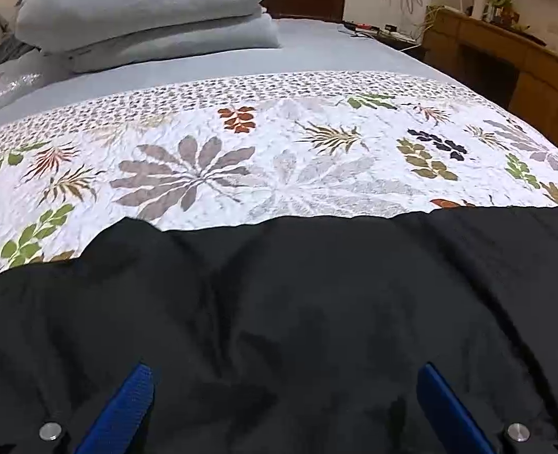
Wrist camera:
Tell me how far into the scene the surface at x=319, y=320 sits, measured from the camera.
approximately 14.1cm

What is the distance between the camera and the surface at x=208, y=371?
approximately 11.7cm

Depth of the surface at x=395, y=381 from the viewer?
approximately 12.1cm

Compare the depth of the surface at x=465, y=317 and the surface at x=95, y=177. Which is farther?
the surface at x=95, y=177

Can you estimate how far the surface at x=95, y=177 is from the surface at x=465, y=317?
approximately 37.1cm

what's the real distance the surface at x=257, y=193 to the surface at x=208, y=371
approximately 19.8cm

